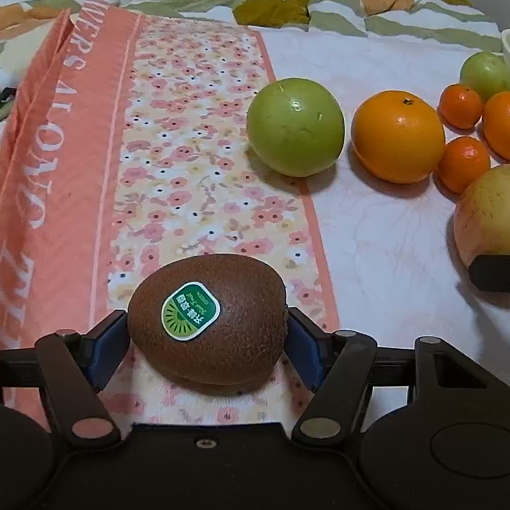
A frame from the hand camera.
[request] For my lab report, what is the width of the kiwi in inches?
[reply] 2.3
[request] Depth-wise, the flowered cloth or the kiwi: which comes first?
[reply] kiwi
